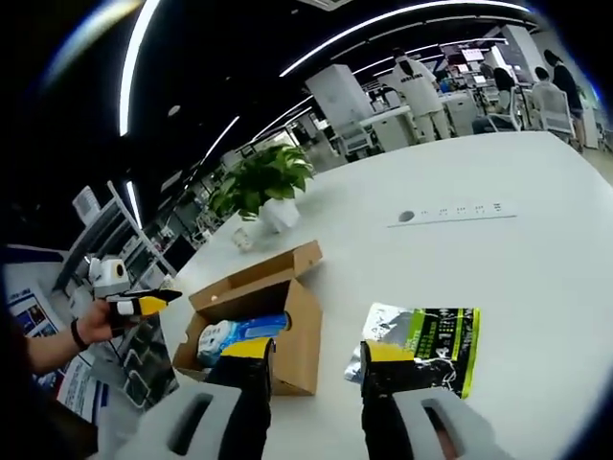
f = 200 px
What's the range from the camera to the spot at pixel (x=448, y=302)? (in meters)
around 0.225 meters
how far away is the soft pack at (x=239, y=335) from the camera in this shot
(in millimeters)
around 311 millimeters
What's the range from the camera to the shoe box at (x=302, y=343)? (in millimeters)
around 244 millimeters
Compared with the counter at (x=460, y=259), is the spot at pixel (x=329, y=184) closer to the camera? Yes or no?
no
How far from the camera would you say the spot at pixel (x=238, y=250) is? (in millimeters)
around 856 millimeters
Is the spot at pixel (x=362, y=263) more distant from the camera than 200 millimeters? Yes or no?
yes
